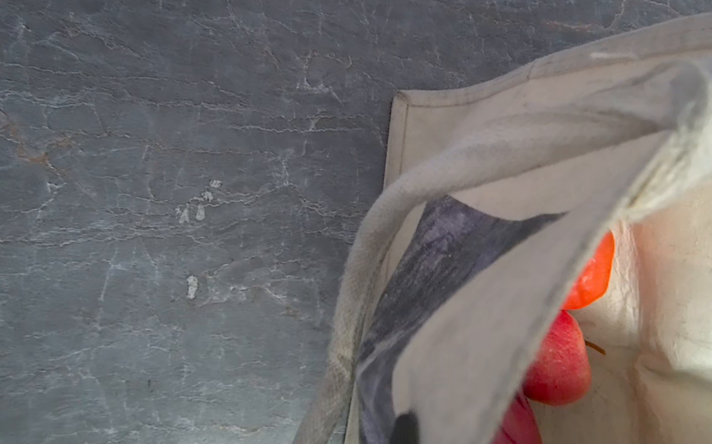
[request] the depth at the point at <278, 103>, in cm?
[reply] 33.1 cm.
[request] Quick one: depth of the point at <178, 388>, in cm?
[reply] 30.8 cm.
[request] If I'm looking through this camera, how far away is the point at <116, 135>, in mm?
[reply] 315 mm.
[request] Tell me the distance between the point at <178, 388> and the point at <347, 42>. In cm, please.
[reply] 26.5 cm.
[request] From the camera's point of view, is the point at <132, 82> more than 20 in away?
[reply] No.
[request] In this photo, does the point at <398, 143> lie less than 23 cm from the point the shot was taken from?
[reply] No.
